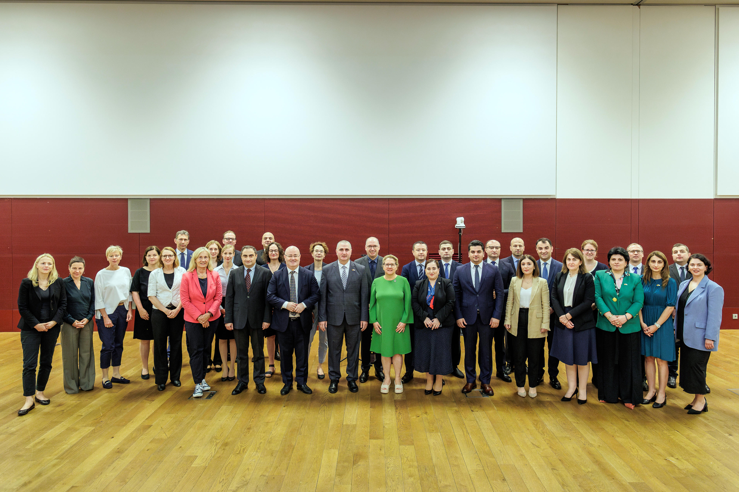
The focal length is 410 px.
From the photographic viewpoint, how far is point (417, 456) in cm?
324

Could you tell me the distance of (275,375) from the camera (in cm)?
521

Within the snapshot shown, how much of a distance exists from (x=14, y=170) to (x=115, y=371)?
537 centimetres

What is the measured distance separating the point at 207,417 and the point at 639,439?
152 inches

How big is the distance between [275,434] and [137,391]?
6.77ft

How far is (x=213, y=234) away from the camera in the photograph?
7883 millimetres

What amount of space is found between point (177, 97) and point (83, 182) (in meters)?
2.35

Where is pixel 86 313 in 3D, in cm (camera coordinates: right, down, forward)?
(-312, 74, 456)

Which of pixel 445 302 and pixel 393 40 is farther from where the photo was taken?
pixel 393 40

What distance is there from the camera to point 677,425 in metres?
3.79

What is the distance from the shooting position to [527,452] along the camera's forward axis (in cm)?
329

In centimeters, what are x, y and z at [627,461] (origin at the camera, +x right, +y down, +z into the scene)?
(197, 165, 316)

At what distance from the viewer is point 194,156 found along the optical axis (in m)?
7.79

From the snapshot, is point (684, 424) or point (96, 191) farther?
point (96, 191)

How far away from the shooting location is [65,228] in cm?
774

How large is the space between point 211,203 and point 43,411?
449 centimetres

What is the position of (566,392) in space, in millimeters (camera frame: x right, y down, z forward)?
(2143, 1592, 4504)

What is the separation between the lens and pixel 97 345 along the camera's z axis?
6.72m

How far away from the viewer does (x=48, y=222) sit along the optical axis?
7730mm

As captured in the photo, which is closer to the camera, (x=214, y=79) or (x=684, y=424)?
(x=684, y=424)

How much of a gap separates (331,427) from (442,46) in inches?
277
